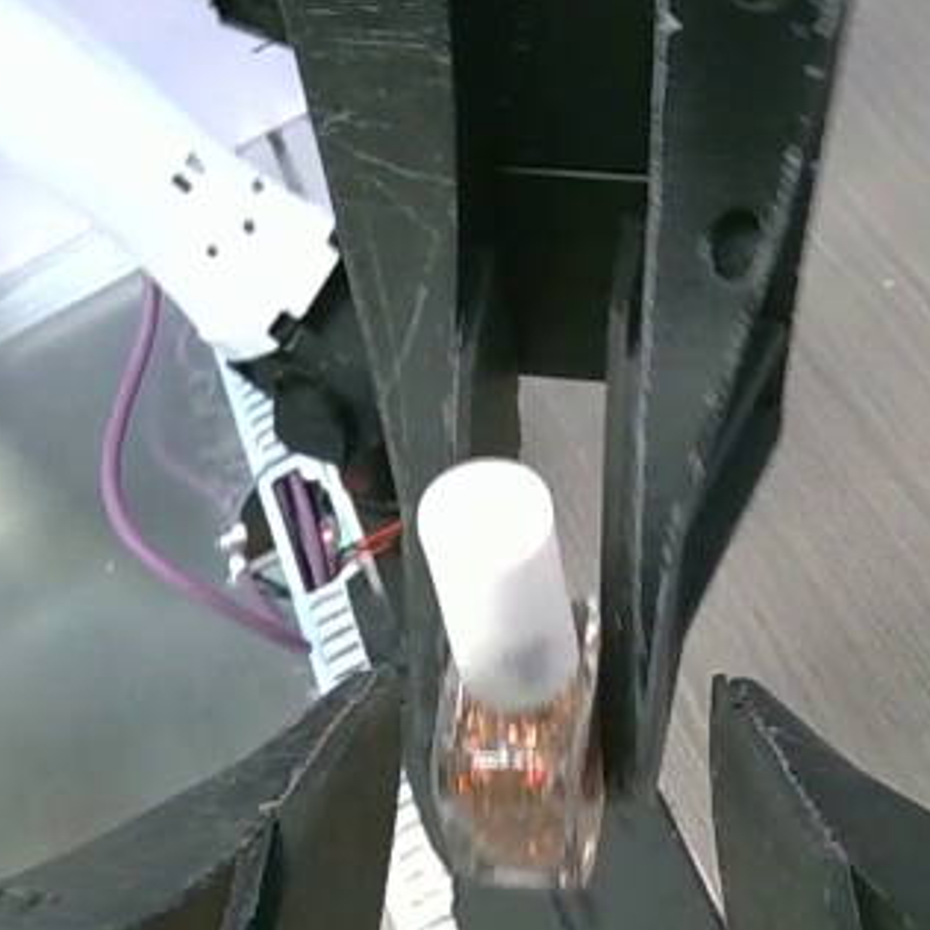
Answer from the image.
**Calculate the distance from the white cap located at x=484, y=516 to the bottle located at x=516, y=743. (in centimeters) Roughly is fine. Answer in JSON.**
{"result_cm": 3}

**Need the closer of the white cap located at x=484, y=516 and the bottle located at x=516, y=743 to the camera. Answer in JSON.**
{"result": "white cap"}

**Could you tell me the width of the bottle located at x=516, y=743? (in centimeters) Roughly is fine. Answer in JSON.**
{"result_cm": 2}

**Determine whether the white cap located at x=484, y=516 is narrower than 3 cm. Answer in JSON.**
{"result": true}

